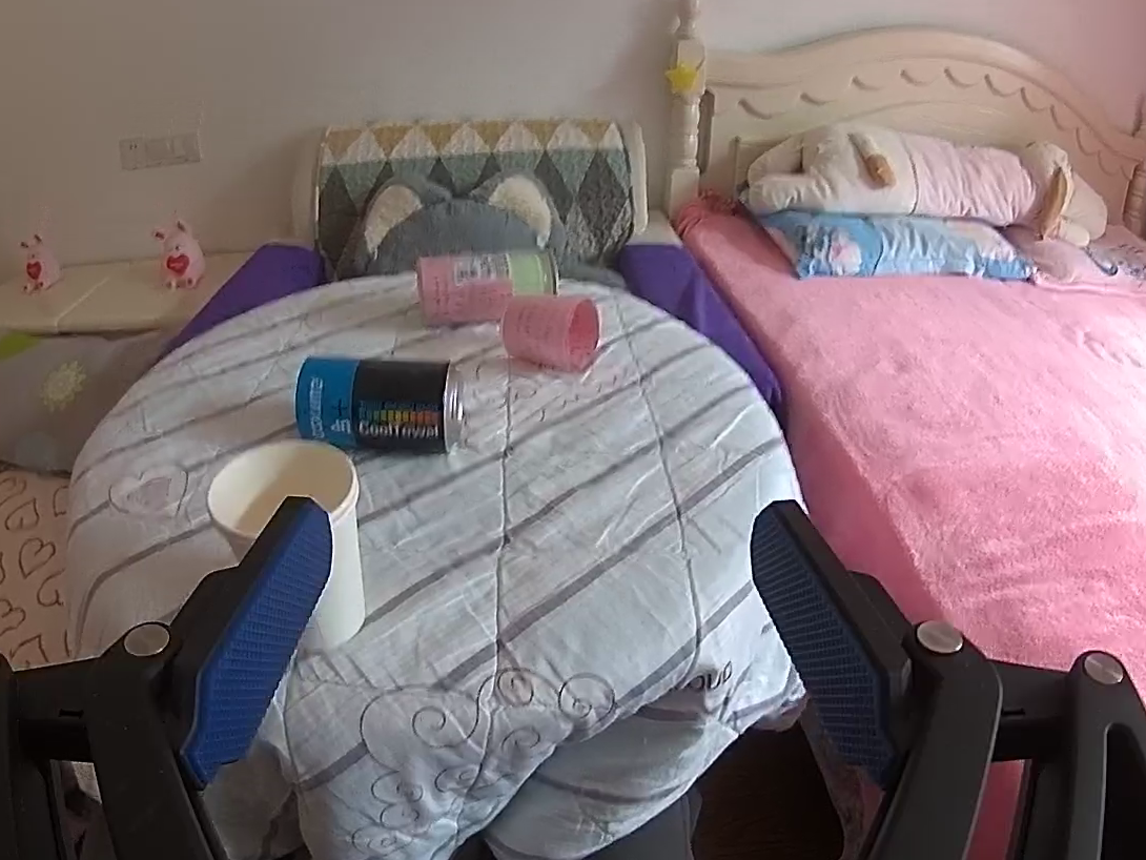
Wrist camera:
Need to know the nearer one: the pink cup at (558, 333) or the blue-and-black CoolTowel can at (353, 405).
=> The blue-and-black CoolTowel can is closest.
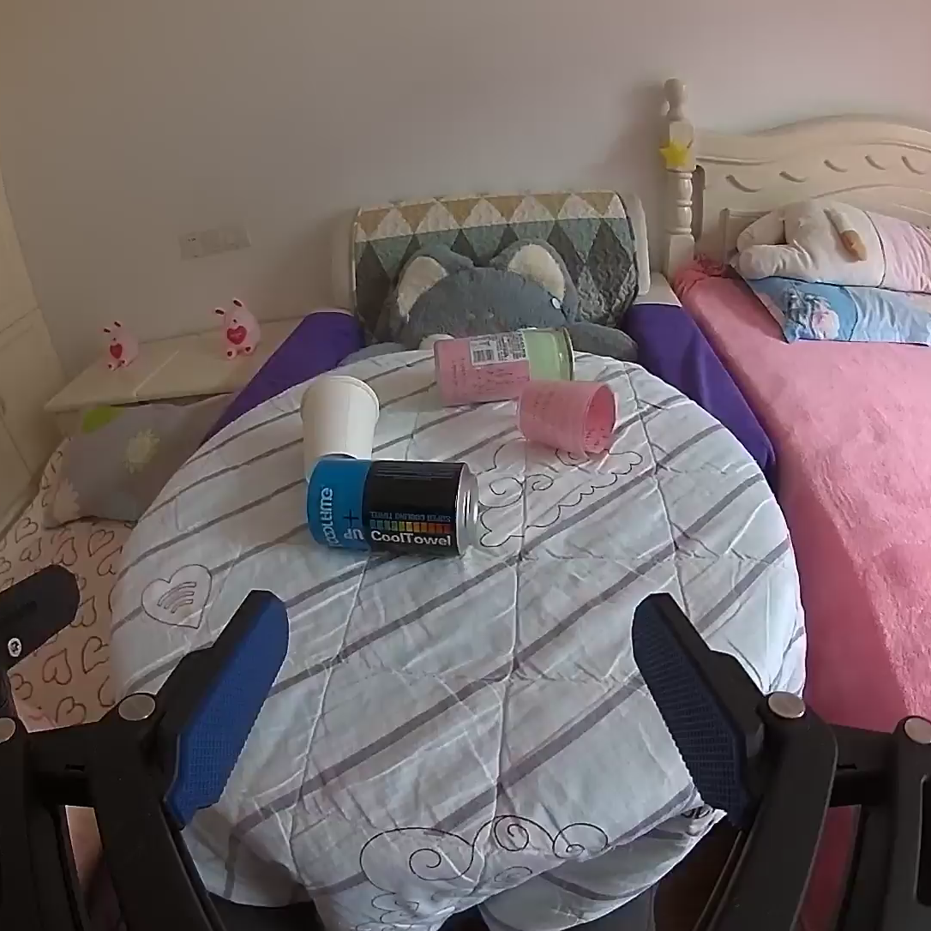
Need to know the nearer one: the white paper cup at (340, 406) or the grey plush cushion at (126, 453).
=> The white paper cup is closest.
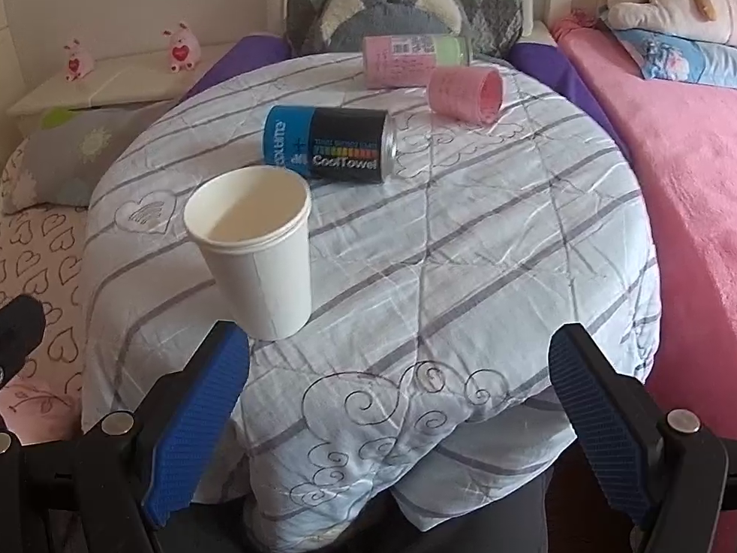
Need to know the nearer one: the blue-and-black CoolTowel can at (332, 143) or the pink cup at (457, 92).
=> The blue-and-black CoolTowel can is closest.
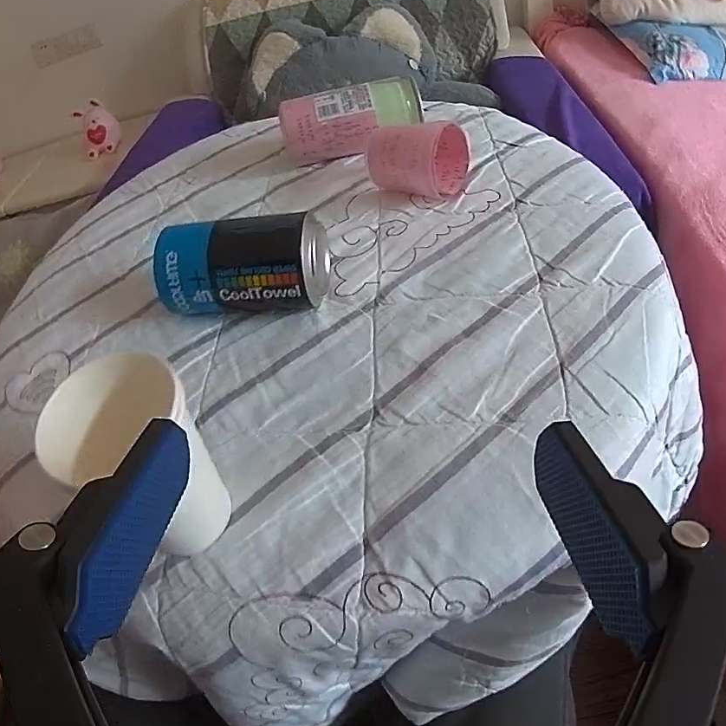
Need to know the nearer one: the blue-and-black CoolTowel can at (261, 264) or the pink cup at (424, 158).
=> The blue-and-black CoolTowel can is closest.
